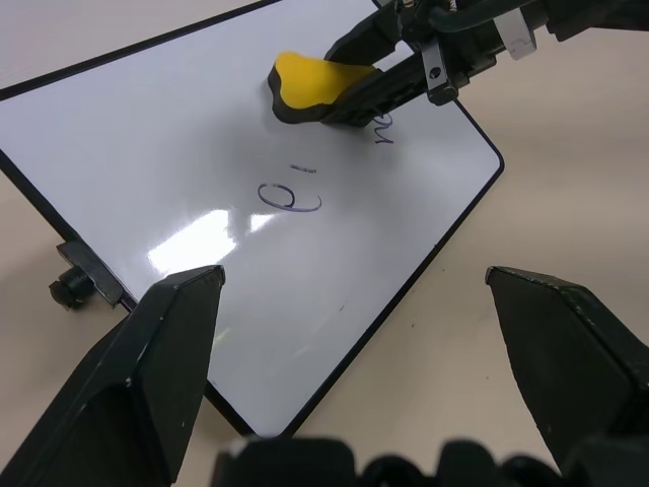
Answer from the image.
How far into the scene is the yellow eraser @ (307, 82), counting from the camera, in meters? 0.233 m
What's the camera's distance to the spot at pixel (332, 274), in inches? 8.5 in
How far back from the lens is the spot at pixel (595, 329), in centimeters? 6.7 cm
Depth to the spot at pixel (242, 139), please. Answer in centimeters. 21.6 cm
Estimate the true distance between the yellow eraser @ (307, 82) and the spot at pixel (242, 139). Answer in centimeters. 5.4 cm
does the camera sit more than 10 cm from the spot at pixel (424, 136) yes
